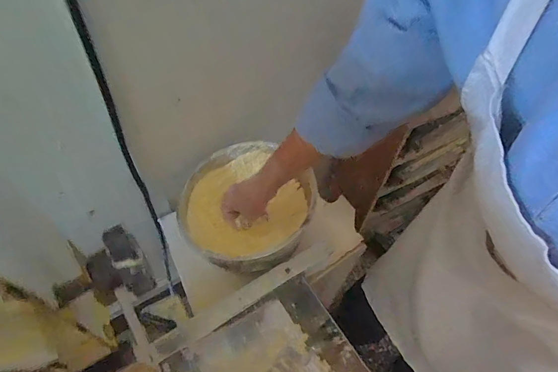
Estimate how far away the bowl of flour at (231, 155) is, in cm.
65.5
